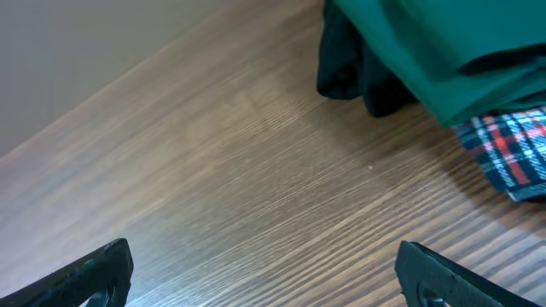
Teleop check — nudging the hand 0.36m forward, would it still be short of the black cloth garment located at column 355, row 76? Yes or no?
No.
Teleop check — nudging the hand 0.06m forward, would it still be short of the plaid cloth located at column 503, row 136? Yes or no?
Yes.
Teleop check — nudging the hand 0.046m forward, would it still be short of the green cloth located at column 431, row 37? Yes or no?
Yes.
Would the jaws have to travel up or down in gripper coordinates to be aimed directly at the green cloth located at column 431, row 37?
up
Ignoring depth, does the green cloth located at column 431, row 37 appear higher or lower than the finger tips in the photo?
Higher.
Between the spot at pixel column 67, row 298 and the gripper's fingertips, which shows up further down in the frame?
The spot at pixel column 67, row 298.
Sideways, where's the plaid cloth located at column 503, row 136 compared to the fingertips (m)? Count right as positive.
+0.140
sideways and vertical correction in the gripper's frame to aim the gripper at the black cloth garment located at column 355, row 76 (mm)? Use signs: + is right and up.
[+78, +29]
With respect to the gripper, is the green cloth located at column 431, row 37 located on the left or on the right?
right
